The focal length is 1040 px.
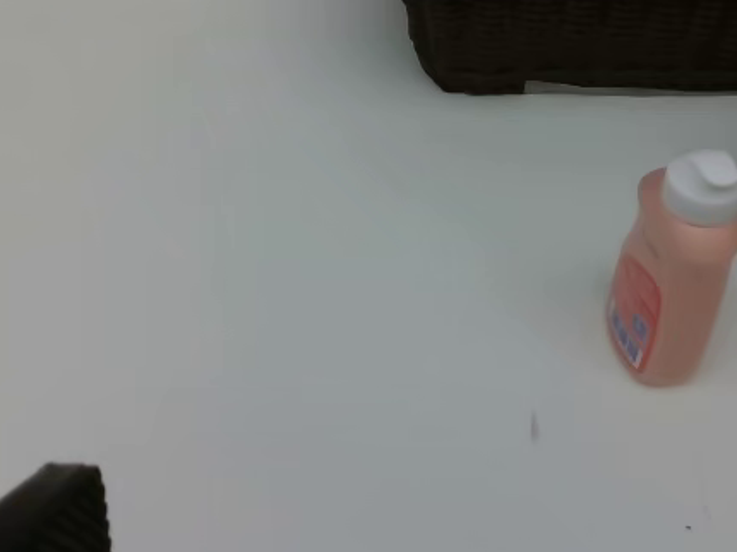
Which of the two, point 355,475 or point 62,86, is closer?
point 355,475

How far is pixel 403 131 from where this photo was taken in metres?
0.54

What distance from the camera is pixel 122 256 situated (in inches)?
19.22

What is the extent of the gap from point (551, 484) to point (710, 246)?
11.4cm

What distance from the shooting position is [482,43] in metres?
0.52

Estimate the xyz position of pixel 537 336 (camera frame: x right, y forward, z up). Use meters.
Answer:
(0.074, 0.457, -0.027)

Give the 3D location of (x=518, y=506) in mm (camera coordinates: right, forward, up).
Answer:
(58, 407, -89)

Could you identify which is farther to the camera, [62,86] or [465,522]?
[62,86]

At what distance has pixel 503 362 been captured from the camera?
0.45m

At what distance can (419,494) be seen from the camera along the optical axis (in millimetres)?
411

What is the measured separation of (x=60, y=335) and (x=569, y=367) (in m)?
0.22

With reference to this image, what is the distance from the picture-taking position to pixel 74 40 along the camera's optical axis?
0.58 meters

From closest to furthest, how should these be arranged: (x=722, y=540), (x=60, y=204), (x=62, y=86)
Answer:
(x=722, y=540), (x=60, y=204), (x=62, y=86)

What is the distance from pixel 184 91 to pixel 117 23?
0.07 metres

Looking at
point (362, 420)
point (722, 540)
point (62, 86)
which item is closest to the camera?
point (722, 540)

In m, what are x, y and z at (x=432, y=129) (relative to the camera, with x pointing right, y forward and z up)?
(0.033, 0.538, 0.076)

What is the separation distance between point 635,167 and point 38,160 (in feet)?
0.98

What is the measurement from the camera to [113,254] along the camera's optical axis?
0.49m

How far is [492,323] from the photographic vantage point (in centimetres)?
46.1

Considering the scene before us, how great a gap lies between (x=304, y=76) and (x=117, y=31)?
113 mm

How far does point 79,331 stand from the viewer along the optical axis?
1.515ft

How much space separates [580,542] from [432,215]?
0.568ft

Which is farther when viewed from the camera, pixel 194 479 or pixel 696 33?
pixel 696 33
